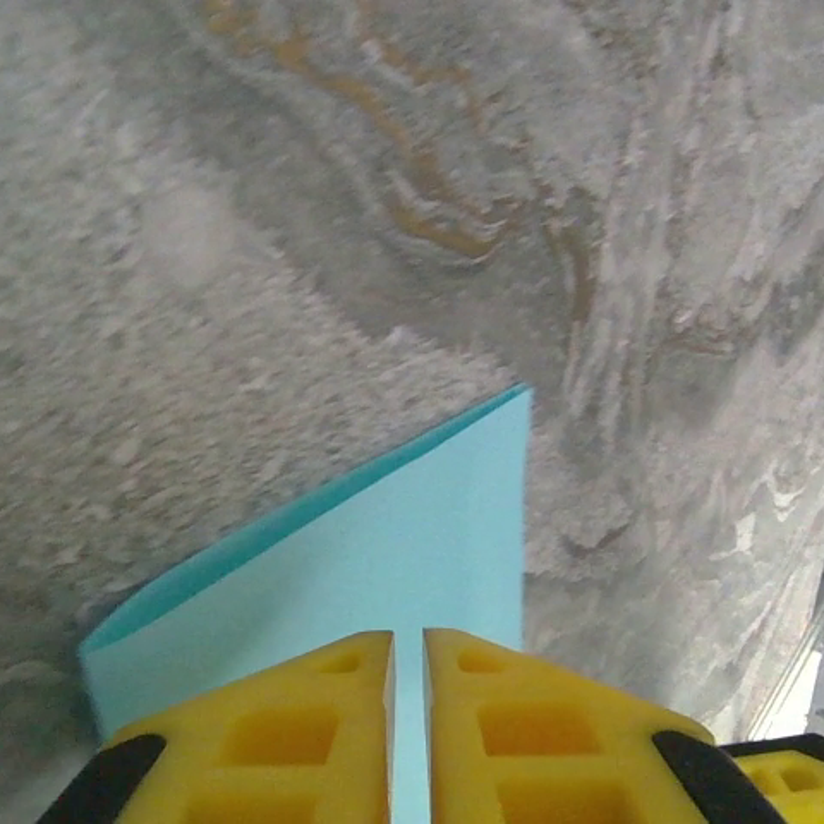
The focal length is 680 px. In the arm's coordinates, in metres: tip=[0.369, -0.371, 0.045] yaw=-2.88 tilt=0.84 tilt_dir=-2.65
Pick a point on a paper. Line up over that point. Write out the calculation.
Paper: at (405, 548)
Spot straight below the gripper: (297, 603)
Error right in the image ~ 0.025 m
Error up in the image ~ 0.000 m
Image right, in the arm's axes = (cos(yaw), sin(yaw)) = (cos(-2.88), sin(-2.88)) = (-0.966, -0.259)
Image up, in the arm's axes = (-sin(yaw), cos(yaw)) = (0.259, -0.966)
Move = error right * image right + error up * image up = 0.025 * (-0.966, -0.259) + 0.000 * (0.259, -0.966) = (-0.024, -0.006) m
Target = tip + move = (0.369, -0.371) + (-0.024, -0.006) = (0.345, -0.377) m
Length of the move = sqrt((-0.024)**2 + (-0.006)**2) = 0.025 m
Lined up before moving (within 0.02 m)? 0.025 >= 0.02, so no
